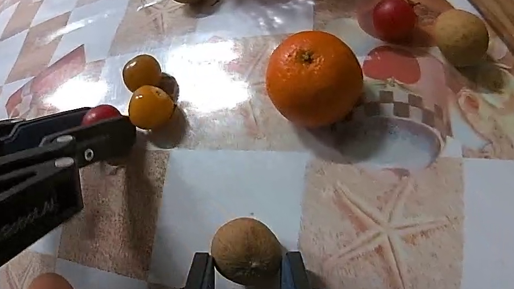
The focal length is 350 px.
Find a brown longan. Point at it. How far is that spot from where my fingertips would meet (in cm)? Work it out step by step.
Where the fingertips would meet: at (248, 273), depth ~ 12.9 cm
Brown longan: at (246, 251), depth ~ 11.4 cm
Ahead = object depth - fingertip depth = 11.4 - 12.9 = -1.5 cm
Right of the fingertips ~ -0.1 cm
Down from the fingertips ~ -1.2 cm
Straight-line distance = sqrt(ahead**2 + right**2 + down**2) = sqrt((-1.5)**2 + (-0.1)**2 + (-1.2)**2) = 1.9 cm
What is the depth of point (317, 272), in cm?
12.8
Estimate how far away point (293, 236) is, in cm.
13.5
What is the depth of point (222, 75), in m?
0.169
